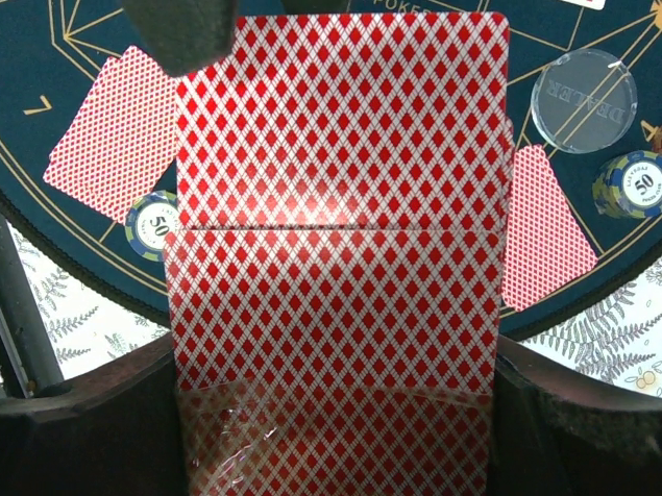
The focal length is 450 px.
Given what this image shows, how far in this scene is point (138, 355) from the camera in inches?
3.73

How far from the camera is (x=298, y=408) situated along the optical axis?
0.09m

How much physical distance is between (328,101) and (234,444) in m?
0.07

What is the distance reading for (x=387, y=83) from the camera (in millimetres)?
83

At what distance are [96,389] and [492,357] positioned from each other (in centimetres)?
7.1

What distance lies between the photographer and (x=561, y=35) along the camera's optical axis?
0.931 ft

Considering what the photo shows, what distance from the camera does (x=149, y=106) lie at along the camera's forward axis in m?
0.28

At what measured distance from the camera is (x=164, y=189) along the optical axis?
0.922 ft

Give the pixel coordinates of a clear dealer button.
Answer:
(584, 100)

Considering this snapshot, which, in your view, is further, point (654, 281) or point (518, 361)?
point (654, 281)

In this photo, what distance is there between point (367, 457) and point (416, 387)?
0.02 metres

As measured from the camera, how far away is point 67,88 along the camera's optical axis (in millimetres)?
280

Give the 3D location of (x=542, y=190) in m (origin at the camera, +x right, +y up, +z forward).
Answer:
(0.134, 0.037, 0.284)

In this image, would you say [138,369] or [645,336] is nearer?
[138,369]

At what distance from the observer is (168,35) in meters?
0.07

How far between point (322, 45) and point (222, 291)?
0.05 m

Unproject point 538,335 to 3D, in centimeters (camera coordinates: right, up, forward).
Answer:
(13.5, -5.7, 29.0)

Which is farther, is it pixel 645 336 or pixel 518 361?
pixel 645 336
